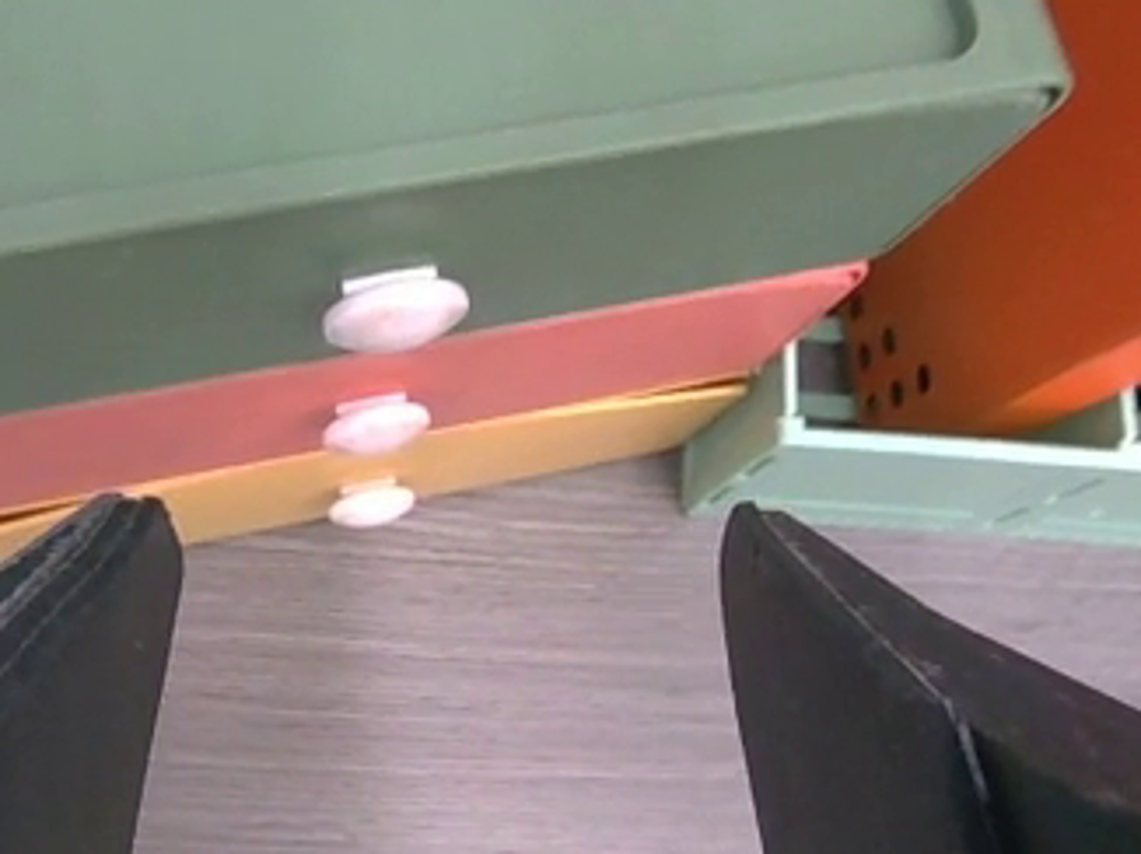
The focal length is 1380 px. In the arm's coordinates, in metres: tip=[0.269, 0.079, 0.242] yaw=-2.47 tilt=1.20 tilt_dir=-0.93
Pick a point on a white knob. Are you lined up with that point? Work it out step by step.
White knob: at (386, 309)
Where the gripper would land if lowered vertically: (383, 701)
Gap right in the image ≈ -0.005 m
Gap up in the image ≈ 0.040 m
Image right, in the arm's axes = (cos(yaw), sin(yaw)) = (cos(-2.47), sin(-2.47)) = (-0.783, -0.622)
Image up, in the arm's axes = (-sin(yaw), cos(yaw)) = (0.622, -0.783)
Move = gap right * image right + gap up * image up = -0.005 * (-0.783, -0.622) + 0.040 * (0.622, -0.783) = (0.029, -0.028) m
New position = tip + move = (0.269, 0.079) + (0.029, -0.028) = (0.298, 0.051) m
Length of the move = sqrt(0.029^2 + (-0.028)^2) = 0.040 m
Lined up (within 0.02 m)? 0.040 >= 0.02, so no
